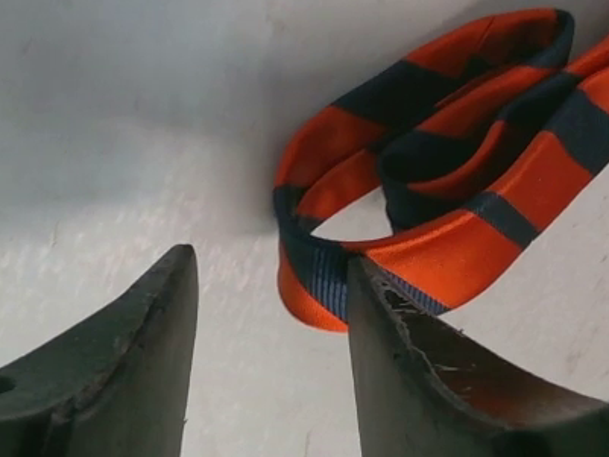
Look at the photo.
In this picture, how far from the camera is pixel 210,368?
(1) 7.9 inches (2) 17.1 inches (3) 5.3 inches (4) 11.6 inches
1
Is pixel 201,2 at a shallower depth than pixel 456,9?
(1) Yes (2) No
1
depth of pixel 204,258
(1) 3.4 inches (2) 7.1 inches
2
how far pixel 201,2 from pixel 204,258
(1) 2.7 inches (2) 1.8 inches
1
